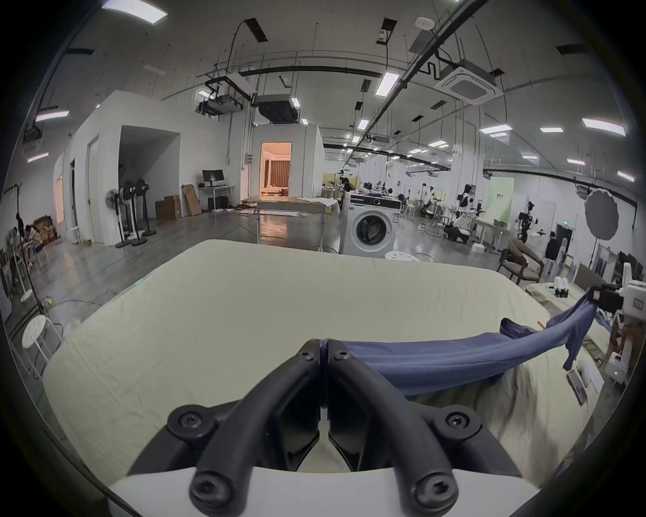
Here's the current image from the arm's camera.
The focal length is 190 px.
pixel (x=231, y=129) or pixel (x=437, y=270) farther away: Pixel (x=231, y=129).
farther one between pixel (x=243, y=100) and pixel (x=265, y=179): Pixel (x=265, y=179).
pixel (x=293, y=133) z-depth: 578 cm.
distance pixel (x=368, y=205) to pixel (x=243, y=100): 622 cm.
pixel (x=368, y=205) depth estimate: 197 cm.
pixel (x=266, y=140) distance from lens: 583 cm.
